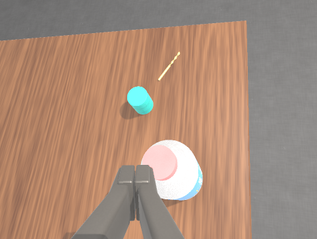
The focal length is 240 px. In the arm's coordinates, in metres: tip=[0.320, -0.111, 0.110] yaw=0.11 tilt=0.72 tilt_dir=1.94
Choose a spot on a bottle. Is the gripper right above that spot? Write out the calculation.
Bottle: at (168, 167)
Where the gripper would land, going straight down: (174, 192)
Error right in the image ≈ 0.001 m
Error up in the image ≈ 0.020 m
Image right, in the arm's axes = (cos(yaw), sin(yaw)) = (cos(0.11), sin(0.11)) = (0.994, 0.110)
Image up, in the arm's axes = (-sin(yaw), cos(yaw)) = (-0.110, 0.994)
Move = error right × image right + error up × image up = 0.001 × (0.994, 0.110) + 0.020 × (-0.110, 0.994) = (-0.001, 0.020) m
Goal = tip + move = (0.320, -0.111) + (-0.001, 0.020) = (0.319, -0.091) m
Distance to move = √((-0.001)² + 0.020²) = 0.02002 m
Lined up (within 0.02 m)? 0.02002 ≥ 0.02, so no
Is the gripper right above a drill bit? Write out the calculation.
Drill bit: at (168, 66)
Where the gripper would land, going straight down: (174, 192)
Error right in the image ≈ -0.015 m
Error up in the image ≈ 0.208 m
Image right, in the arm's axes = (cos(yaw), sin(yaw)) = (cos(0.11), sin(0.11)) = (0.994, 0.110)
Image up, in the arm's axes = (-sin(yaw), cos(yaw)) = (-0.110, 0.994)
Move = error right × image right + error up × image up = -0.015 × (0.994, 0.110) + 0.208 × (-0.110, 0.994) = (-0.038, 0.205) m
Goal = tip + move = (0.320, -0.111) + (-0.038, 0.205) = (0.282, 0.094) m
Distance to move = √((-0.038)² + 0.205²) = 0.208 m
Lined up (within 0.02 m)? 0.208 ≥ 0.02, so no
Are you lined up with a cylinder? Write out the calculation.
Cylinder: at (140, 100)
Where the gripper would land, going straight down: (174, 192)
Error right in the image ≈ -0.057 m
Error up in the image ≈ 0.135 m
Image right, in the arm's axes = (cos(yaw), sin(yaw)) = (cos(0.11), sin(0.11)) = (0.994, 0.110)
Image up, in the arm's axes = (-sin(yaw), cos(yaw)) = (-0.110, 0.994)
Move = error right × image right + error up × image up = -0.057 × (0.994, 0.110) + 0.135 × (-0.110, 0.994) = (-0.072, 0.128) m
Goal = tip + move = (0.320, -0.111) + (-0.072, 0.128) = (0.248, 0.017) m
Distance to move = √((-0.072)² + 0.128²) = 0.147 m
Lined up (within 0.02 m)? 0.147 ≥ 0.02, so no
